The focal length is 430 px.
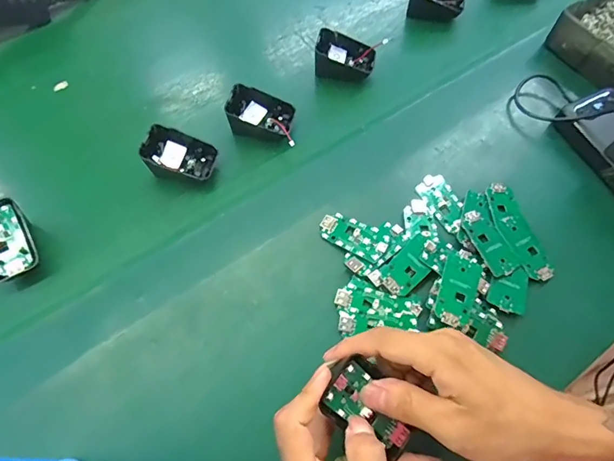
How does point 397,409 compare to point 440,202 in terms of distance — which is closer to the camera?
point 397,409

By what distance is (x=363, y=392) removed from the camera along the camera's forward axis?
27.9cm

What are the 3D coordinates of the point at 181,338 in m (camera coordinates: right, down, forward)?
(-0.106, 0.091, 0.361)

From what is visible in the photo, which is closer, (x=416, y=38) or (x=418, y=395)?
(x=418, y=395)

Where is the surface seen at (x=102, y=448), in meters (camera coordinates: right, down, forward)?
(-0.151, 0.161, 0.316)

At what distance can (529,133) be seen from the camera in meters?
0.46

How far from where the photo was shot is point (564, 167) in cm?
44.2

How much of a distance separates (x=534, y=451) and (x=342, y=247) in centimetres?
20.8

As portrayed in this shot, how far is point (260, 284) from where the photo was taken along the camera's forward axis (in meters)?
0.38

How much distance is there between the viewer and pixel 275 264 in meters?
0.38

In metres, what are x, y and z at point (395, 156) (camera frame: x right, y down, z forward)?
(0.092, -0.076, 0.440)

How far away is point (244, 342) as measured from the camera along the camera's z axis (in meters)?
0.36

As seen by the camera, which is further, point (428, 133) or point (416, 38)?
point (416, 38)

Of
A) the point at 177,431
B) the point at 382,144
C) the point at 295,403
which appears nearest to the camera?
the point at 295,403

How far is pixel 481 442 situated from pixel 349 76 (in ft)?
1.27

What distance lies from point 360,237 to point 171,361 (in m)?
0.19

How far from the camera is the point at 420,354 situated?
0.26 meters

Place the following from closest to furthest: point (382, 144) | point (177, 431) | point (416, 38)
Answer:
point (177, 431)
point (382, 144)
point (416, 38)

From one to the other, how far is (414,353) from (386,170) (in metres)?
0.22

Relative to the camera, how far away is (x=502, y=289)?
1.229 feet

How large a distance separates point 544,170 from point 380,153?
16.8 centimetres

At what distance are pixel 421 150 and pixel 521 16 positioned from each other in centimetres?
29.3

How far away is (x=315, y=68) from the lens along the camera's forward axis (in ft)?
1.64
